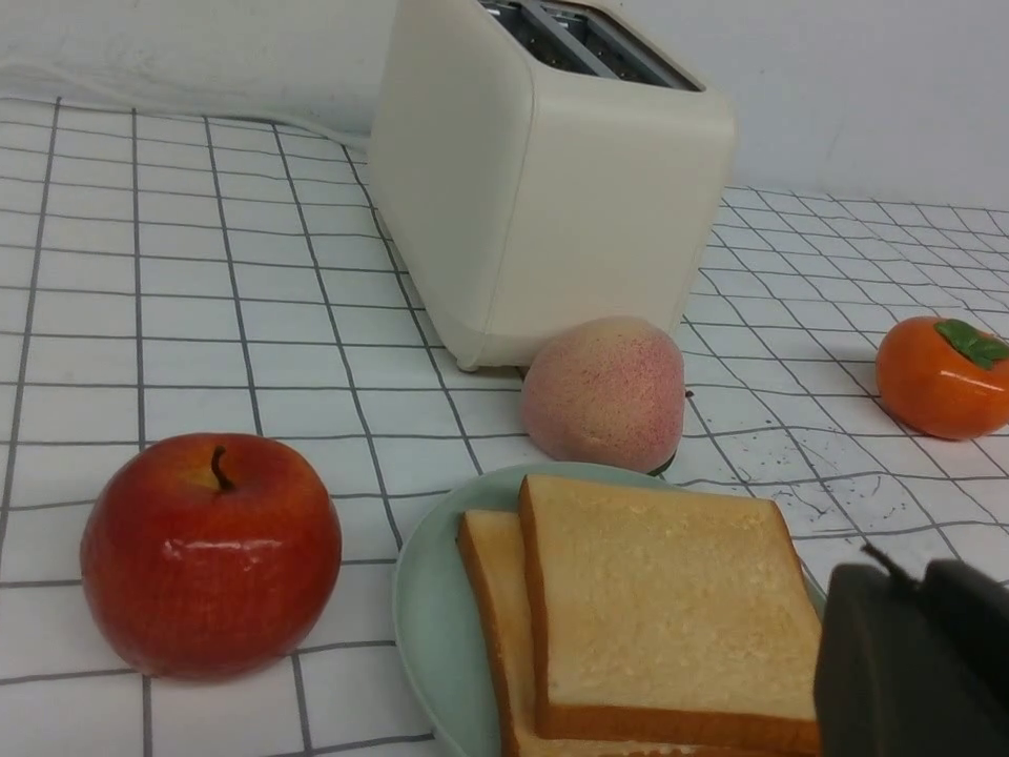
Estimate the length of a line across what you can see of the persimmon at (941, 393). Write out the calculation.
Real span ≈ 7.2 cm
Endpoints: (922, 432), (975, 327)
Span in pixels = sqrt((975 - 922)^2 + (432 - 327)^2) = 118 px
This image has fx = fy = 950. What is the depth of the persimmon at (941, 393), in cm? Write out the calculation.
Depth = focal length * real span / span in pixels = 950 * 7.2 / 118 = 58.0 cm
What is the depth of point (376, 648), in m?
0.343
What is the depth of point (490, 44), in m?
0.448
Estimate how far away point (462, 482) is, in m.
0.431
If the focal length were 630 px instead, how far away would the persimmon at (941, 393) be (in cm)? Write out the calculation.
Depth = focal length * real span / span in pixels = 630 * 7.2 / 118 = 38.4 cm
